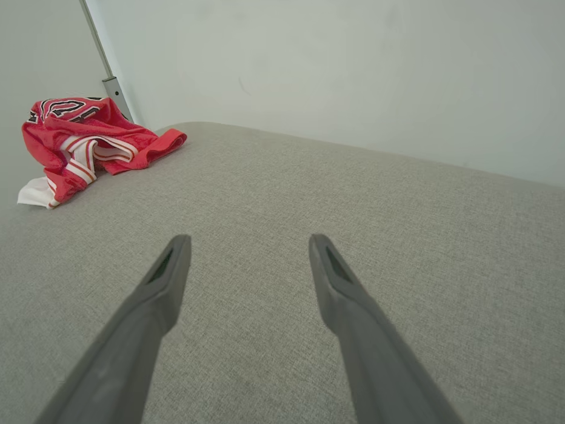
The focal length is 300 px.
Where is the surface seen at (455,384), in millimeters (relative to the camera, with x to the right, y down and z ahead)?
(88, 88, 155)

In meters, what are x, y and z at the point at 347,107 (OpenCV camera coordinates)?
(0.116, -0.187, 0.539)

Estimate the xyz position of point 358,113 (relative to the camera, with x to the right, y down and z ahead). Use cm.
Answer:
(13.4, -17.4, 53.6)

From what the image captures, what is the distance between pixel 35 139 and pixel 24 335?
0.873 ft

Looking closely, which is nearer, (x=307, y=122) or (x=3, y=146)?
(x=307, y=122)

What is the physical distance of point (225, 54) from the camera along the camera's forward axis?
2.050 ft

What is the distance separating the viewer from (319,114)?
1.901 feet

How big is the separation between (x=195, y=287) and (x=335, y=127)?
0.45 m

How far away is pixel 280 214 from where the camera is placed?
0.27m

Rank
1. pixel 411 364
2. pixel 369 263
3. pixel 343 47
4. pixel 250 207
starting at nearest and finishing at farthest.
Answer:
1. pixel 411 364
2. pixel 369 263
3. pixel 250 207
4. pixel 343 47

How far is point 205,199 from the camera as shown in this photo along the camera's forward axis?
0.993 feet

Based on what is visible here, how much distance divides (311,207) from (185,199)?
0.13 meters

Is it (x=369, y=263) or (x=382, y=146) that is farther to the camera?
(x=382, y=146)

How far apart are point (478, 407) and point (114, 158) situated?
440 mm

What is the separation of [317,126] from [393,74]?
0.553 feet

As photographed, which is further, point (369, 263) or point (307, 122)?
point (307, 122)

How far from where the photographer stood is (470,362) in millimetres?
162

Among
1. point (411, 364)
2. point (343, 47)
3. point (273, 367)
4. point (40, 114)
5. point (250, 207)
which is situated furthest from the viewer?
point (343, 47)

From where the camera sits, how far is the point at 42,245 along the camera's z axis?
28.3cm

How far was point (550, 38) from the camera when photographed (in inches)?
13.85

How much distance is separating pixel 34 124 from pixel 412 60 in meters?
0.53

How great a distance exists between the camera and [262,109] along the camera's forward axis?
0.65 meters

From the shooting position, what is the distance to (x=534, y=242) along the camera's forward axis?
22.8 cm
